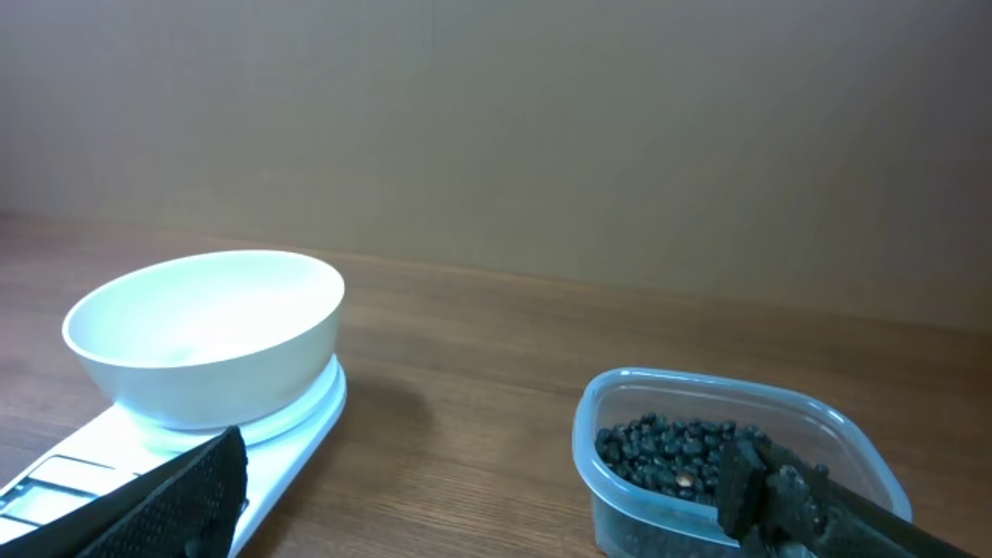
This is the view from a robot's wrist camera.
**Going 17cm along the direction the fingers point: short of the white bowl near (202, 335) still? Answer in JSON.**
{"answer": true}

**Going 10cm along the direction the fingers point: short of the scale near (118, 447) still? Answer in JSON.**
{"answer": true}

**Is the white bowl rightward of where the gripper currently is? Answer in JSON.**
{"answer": false}

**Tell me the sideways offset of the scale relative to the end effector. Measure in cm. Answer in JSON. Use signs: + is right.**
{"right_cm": -23.8}

